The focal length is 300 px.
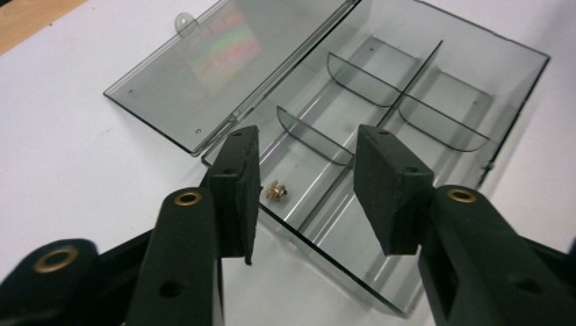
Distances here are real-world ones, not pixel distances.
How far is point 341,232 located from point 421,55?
15.9 centimetres

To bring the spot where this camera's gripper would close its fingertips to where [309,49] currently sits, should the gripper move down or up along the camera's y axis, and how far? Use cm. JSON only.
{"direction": "up", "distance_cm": 7.7}

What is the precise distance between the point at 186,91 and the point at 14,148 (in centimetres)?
13.3

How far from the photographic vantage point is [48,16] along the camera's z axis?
28.4 centimetres

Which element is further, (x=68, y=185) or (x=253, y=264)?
(x=68, y=185)

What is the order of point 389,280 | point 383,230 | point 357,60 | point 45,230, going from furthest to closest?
1. point 357,60
2. point 45,230
3. point 389,280
4. point 383,230

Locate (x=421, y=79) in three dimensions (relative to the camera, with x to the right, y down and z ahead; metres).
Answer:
(0.105, -0.066, 0.231)

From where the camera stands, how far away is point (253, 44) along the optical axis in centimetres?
25.3

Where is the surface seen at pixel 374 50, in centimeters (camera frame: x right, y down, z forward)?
(7.2, -9.4, 24.5)

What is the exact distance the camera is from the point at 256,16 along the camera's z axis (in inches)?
10.55

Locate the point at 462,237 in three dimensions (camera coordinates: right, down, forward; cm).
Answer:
(3.7, 1.6, 6.2)

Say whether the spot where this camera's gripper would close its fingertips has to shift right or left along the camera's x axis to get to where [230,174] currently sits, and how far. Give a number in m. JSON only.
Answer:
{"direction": "left", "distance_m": 0.026}

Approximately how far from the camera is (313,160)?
0.667 feet

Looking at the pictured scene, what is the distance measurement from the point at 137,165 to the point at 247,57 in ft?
0.399

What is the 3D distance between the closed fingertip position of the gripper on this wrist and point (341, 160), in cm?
8.6

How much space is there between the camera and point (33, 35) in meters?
0.269

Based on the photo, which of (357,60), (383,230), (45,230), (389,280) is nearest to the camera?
(383,230)

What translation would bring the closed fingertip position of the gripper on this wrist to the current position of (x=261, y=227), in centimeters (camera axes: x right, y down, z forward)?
(-2.7, 3.9, 7.5)

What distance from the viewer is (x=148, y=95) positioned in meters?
0.233

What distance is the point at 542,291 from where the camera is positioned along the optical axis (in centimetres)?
4.9

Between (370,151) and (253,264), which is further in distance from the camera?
(253,264)

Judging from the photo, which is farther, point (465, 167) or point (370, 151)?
point (465, 167)

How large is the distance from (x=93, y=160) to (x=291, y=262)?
15.9 centimetres

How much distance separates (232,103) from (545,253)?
7.90 inches

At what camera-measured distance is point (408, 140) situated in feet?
0.682

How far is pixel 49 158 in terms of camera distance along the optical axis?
213mm

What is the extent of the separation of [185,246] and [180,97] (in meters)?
0.195
